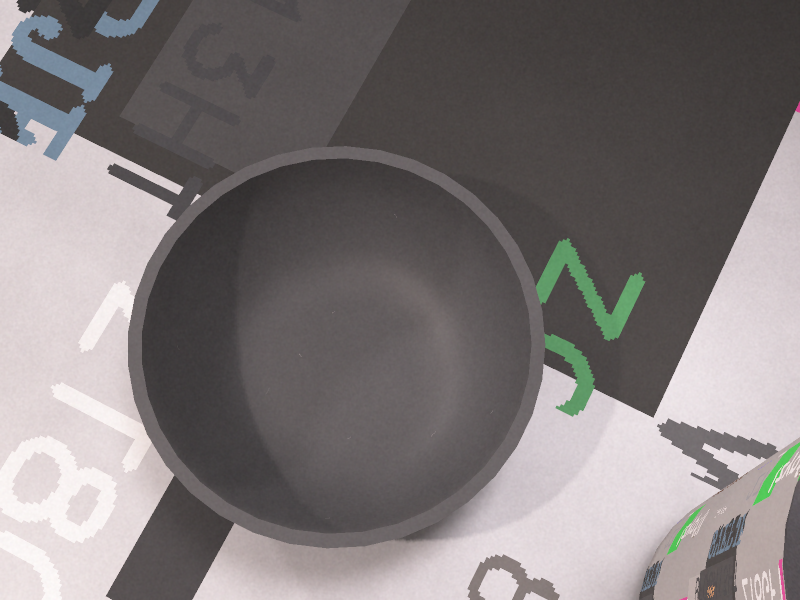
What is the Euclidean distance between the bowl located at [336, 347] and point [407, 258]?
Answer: around 2.7 centimeters
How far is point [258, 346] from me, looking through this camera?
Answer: around 31.4 centimeters
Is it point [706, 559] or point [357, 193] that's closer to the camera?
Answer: point [706, 559]
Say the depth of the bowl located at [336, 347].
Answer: around 31.4 centimeters
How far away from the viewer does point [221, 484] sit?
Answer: around 28.9 centimeters
